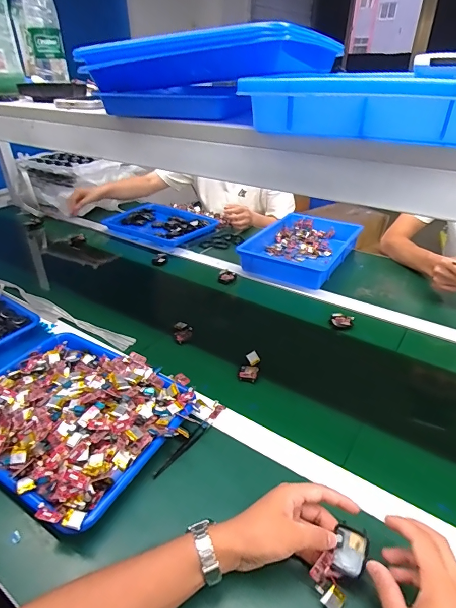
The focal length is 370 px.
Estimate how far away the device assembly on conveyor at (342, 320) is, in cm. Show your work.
Opposite edges: (330, 320), (354, 320)
Actual span parallel to the image plane ≈ 5.2 cm
Apparent span = 354 - 330 = 24 px
Depth = focal length × actual span / apparent span = 370 × 5.2 / 24 = 80.2 cm
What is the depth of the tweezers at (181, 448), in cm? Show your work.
Opposite edges: (207, 422), (155, 479)
Actual span parallel to the image plane ≈ 11.3 cm
Apparent span = √((207 - 155)² + (479 - 422)²) = 77 px
Depth = focal length × actual span / apparent span = 370 × 11.3 / 77 = 54.3 cm
